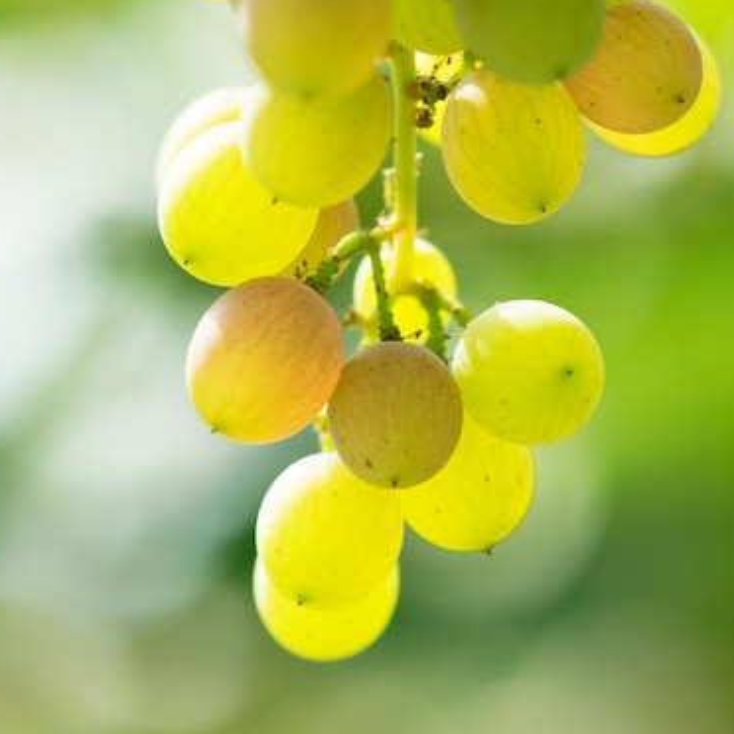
**Question:** How far do you reckon the small grape at (263,360) is from the spot at (486,413)? I need it in cm.
**Answer:** It comes to 3.3 centimetres.

**Question:** Say the depth of the small grape at (263,360). I need it in cm.
**Answer:** It's roughly 31.4 centimetres from the lens.

**Question:** What's the distance from my viewpoint to the spot at (480,131)? I need it in cm.
**Answer:** I'd say 31.6 centimetres.

**Question:** How distant is the spot at (480,131) from the spot at (399,255)? I need it in cm.
**Answer:** About 3.6 centimetres apart.

**Question:** How far does the spot at (486,413) lie from the point of view of this shot? I need it in cm.
**Answer:** 32.9 centimetres.

**Question:** please estimate depth for the spot at (334,515)
I need it in cm.
**Answer:** About 33.3 centimetres from the camera.

**Question:** Need depth of the spot at (399,255) from the camera. I need it in cm.
**Answer:** Maybe 34.6 centimetres.

